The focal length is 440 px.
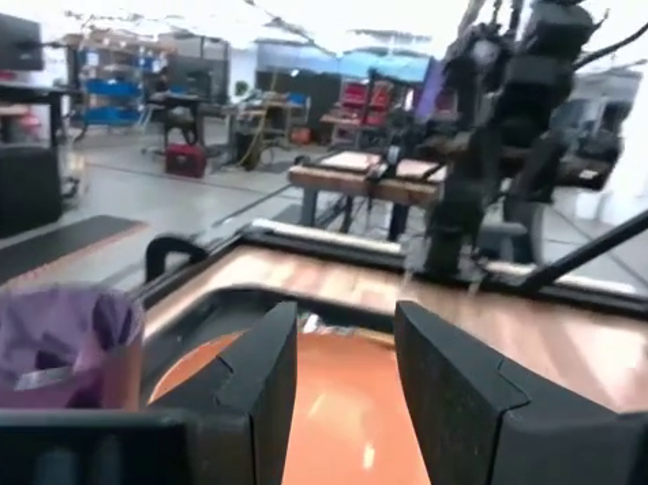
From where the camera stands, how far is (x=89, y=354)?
22.8cm

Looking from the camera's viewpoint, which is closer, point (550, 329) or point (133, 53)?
point (550, 329)

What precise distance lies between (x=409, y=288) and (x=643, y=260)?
4.611 meters

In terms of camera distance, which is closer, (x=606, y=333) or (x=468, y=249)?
(x=606, y=333)

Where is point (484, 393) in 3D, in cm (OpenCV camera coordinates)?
(2.3, 2.2, 6.4)

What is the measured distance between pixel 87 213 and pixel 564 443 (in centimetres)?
423.7

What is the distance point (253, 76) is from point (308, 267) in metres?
5.851

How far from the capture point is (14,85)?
3.495m

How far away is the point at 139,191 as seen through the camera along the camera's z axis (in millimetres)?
4624

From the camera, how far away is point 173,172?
5.824 meters

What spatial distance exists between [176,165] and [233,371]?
618.4 cm

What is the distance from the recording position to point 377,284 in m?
0.727

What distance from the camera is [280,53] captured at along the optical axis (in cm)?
584.1

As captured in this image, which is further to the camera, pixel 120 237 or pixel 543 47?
pixel 120 237

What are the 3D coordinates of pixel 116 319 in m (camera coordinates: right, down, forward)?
(-0.108, 0.040, 0.225)

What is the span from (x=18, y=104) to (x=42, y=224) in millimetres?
970

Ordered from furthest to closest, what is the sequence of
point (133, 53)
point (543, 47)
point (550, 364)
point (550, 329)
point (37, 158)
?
point (133, 53), point (37, 158), point (550, 329), point (550, 364), point (543, 47)

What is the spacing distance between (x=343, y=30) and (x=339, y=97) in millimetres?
928

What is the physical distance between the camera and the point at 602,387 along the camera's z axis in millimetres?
505

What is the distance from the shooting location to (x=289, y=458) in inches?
13.28

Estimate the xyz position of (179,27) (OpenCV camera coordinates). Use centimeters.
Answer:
(-185.6, -275.3, 559.7)

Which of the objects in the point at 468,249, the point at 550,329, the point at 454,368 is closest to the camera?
the point at 454,368

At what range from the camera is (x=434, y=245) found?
2.472ft
